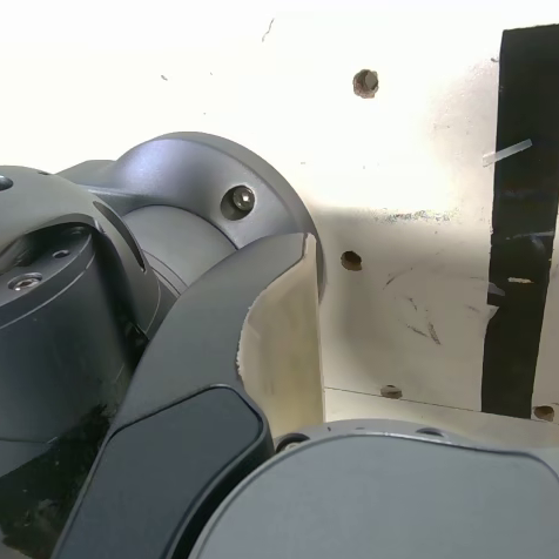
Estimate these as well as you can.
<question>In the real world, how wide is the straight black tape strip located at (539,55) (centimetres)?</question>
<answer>2.0 centimetres</answer>
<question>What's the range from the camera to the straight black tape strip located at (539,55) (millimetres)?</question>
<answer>129 millimetres</answer>
